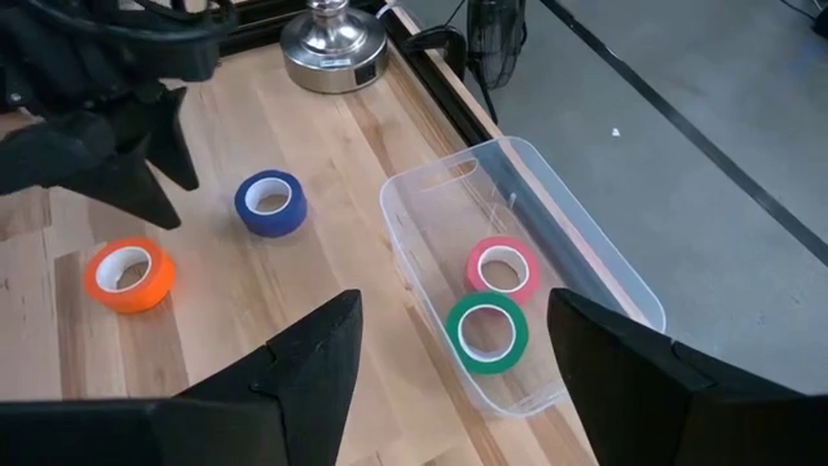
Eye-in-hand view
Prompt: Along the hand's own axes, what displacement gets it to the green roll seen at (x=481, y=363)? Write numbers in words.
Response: Right by three centimetres / down by fourteen centimetres / forward by sixteen centimetres

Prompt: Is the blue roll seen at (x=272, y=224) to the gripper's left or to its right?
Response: Left

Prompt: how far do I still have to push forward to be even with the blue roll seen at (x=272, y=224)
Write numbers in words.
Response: Twenty-six centimetres

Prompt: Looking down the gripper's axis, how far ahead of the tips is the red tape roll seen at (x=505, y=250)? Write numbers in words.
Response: Twenty-four centimetres

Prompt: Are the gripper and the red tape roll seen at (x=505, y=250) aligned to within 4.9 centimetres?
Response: No

